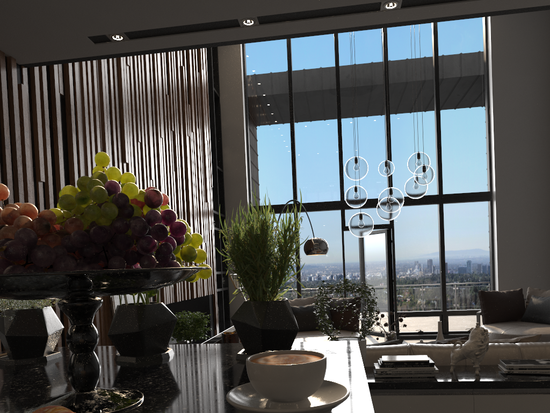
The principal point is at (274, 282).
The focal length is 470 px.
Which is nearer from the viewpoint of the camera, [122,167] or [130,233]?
[130,233]

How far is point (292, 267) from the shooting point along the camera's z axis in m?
0.94

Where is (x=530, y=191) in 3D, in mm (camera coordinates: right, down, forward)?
(4293, -1544, 7903)

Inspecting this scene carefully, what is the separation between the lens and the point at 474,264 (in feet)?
27.3

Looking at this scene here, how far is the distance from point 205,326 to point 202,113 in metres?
3.07

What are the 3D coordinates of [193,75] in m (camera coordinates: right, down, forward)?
(-1.11, -2.83, 6.41)

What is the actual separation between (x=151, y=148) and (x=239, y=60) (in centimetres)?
458

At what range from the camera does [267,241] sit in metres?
0.92

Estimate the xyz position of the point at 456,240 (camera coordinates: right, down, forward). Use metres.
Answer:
(3.23, -0.76, 8.35)

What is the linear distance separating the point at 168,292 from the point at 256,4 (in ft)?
11.1

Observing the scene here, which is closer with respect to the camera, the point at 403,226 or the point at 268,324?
the point at 268,324

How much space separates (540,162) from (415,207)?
211cm

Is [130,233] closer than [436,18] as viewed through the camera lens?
Yes

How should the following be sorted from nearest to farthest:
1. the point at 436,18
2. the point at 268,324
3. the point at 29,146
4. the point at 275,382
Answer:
1. the point at 275,382
2. the point at 268,324
3. the point at 436,18
4. the point at 29,146

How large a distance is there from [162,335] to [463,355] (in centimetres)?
211

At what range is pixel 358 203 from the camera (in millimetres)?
5031

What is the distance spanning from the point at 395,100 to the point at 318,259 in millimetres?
3147

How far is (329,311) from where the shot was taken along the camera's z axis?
6953 millimetres

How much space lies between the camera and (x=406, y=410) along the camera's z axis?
8.29ft

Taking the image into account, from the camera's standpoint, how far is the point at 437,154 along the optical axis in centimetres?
824

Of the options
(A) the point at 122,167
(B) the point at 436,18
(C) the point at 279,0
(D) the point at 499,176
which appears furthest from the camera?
(D) the point at 499,176

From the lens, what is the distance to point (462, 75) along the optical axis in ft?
27.0

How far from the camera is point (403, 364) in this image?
261cm
